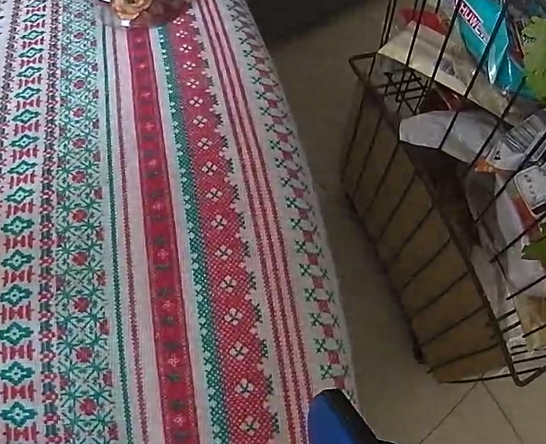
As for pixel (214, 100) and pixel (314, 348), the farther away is pixel (214, 100).
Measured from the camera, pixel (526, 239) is 27.2 cm away.
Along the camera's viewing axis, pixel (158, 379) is 17.3 cm out.
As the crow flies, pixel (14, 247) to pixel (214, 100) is 12.6 cm.
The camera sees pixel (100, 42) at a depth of 25.7 cm.
